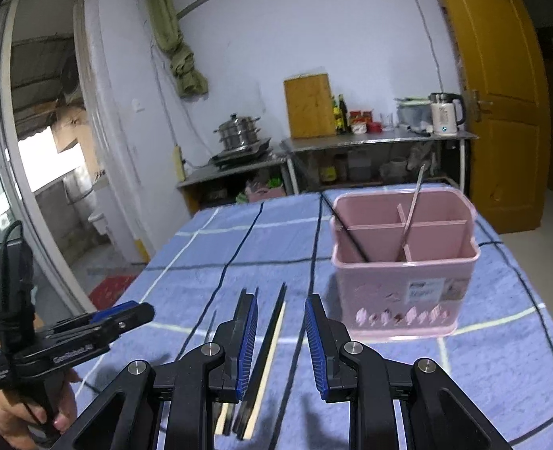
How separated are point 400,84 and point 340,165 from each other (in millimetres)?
734

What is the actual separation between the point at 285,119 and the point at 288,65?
40.0 centimetres

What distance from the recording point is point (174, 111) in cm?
146.5

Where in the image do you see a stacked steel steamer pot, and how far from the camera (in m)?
[239,130], 1.406 m

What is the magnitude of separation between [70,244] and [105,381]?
3694mm

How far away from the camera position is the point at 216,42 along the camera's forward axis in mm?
1407

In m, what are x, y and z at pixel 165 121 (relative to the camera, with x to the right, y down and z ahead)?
(-0.710, -0.675, 1.365)

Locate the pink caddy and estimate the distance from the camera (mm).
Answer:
(403,288), 200 mm

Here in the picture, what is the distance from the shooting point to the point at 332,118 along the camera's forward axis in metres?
1.456

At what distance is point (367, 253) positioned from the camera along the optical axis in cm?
24.4

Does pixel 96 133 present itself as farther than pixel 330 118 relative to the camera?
No

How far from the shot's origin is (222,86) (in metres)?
1.577

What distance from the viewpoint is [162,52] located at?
1294 mm

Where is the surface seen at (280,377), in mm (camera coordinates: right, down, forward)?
(5, 164, 229)

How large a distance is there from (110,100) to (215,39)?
0.918 meters

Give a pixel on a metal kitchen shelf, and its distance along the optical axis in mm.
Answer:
(376, 140), 1136 mm

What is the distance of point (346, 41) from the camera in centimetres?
124.5

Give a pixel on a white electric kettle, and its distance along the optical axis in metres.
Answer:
(445, 113), 0.940 metres

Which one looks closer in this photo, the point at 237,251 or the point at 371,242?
the point at 371,242

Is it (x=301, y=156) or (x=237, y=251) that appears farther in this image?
(x=301, y=156)

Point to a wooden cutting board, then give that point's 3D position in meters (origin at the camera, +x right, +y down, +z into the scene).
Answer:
(308, 105), at (0.210, -0.798, 1.481)

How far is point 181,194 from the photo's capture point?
1518 mm
